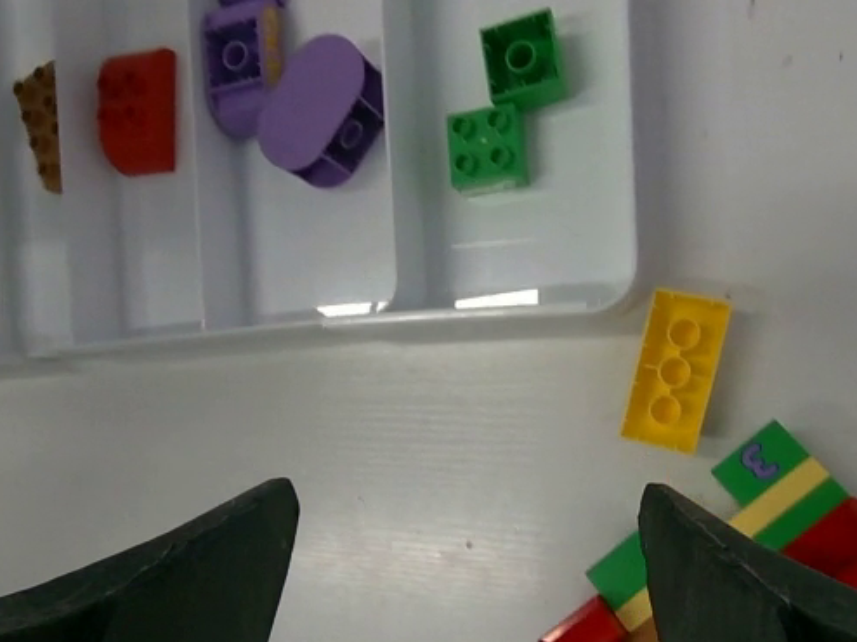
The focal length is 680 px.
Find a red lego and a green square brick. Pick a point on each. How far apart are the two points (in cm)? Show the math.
Red lego: pixel (134, 82), depth ≈ 34.3 cm
Green square brick: pixel (488, 160), depth ≈ 29.3 cm
Offset across the image ≈ 19.0 cm
Depth offset = 34.3 - 29.3 = 5.0 cm
Distance = √(offset across the image² + depth offset²) = √(19.0² + 5.0²) = 19.6 cm
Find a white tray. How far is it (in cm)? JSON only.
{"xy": [222, 243], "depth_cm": 33.8}
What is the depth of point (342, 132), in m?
0.306
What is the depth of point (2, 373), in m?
0.403
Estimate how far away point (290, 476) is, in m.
0.353
